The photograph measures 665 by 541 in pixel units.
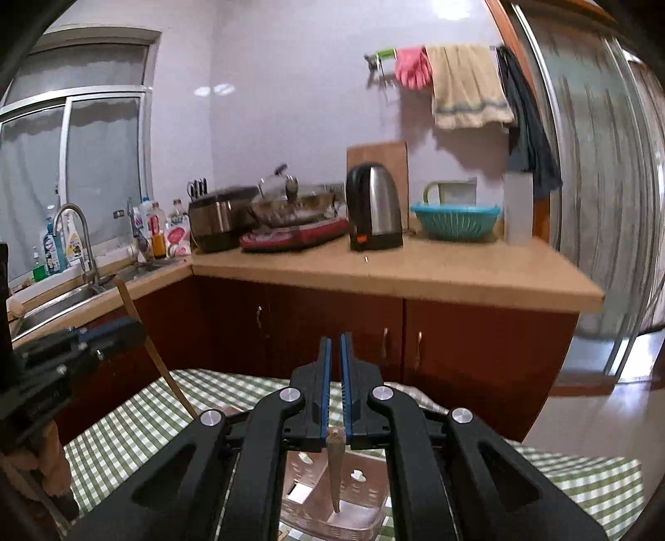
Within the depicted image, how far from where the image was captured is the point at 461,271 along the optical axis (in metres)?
0.45

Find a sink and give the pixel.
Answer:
(62, 299)

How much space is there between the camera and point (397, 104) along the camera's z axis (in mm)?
823

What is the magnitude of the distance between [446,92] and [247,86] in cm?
109.6

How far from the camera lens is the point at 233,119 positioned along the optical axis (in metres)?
1.21

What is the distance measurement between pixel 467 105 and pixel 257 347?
1.08 meters

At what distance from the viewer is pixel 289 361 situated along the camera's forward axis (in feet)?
2.33

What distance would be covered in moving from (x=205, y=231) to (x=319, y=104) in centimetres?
75.5

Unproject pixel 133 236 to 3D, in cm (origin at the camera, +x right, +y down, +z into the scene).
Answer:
(-99.7, -21.7, 96.0)

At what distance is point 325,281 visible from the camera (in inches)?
21.14

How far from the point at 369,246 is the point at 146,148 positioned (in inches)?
55.18

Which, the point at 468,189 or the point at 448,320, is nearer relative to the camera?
the point at 448,320

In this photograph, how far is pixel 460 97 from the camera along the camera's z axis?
632 mm

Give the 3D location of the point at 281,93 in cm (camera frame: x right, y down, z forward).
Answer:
(-27.3, -95.5, 102.5)

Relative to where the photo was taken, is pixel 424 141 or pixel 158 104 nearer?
pixel 424 141

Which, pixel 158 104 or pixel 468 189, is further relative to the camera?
pixel 158 104

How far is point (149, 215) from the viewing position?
997 mm

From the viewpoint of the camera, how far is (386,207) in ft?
2.06
